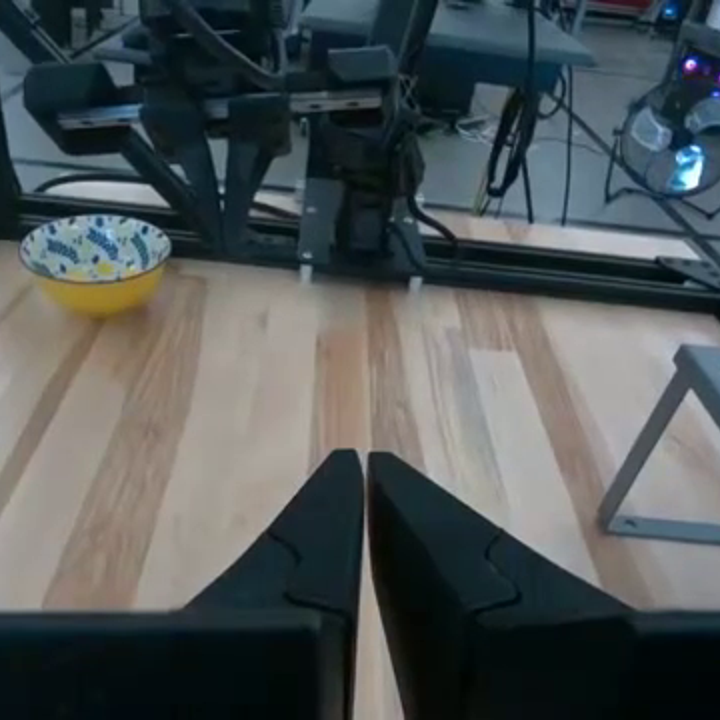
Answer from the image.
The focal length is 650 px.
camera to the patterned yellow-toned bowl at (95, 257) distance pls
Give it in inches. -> approx. 22.7 in
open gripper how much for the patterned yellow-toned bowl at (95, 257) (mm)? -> approx. 120 mm
